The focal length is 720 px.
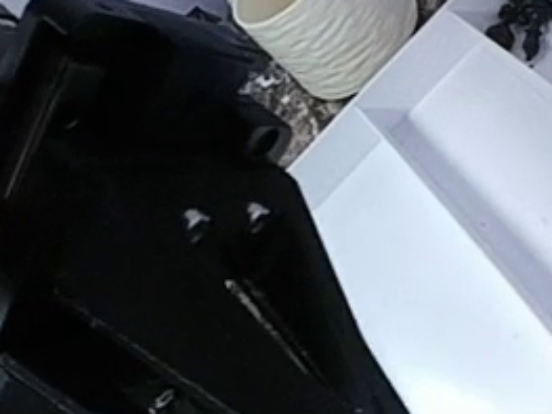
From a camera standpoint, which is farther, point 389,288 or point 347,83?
point 347,83

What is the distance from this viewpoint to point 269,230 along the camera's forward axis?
14.6 cm

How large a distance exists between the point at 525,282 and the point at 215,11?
497 millimetres

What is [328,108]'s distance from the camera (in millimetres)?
493

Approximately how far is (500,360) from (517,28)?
0.646 feet

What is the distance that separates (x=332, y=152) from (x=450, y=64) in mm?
89

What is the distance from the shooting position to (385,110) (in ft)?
1.402

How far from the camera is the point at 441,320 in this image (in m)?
0.352

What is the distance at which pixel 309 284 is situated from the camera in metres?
0.144

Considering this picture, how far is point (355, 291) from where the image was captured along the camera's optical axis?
1.317 feet

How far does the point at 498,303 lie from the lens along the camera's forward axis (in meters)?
0.332

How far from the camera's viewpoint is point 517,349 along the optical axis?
0.314m

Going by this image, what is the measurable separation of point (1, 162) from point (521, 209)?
0.282m

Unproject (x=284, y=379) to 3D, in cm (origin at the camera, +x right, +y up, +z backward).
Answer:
(0.1, -2.8, -11.5)

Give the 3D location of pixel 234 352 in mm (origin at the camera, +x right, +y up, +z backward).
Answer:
(-7, -23, -114)

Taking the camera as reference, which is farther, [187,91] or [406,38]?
[406,38]

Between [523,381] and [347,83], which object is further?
[347,83]

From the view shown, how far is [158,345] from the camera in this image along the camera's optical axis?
0.113 metres

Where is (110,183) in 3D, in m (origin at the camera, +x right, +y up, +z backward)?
(-0.027, 0.004, -0.117)

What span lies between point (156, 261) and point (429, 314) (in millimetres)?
267

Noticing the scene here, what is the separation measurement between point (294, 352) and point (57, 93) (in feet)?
0.219

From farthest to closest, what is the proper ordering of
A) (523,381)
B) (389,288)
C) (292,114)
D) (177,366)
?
1. (292,114)
2. (389,288)
3. (523,381)
4. (177,366)

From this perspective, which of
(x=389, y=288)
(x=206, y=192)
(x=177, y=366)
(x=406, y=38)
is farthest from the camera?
(x=406, y=38)
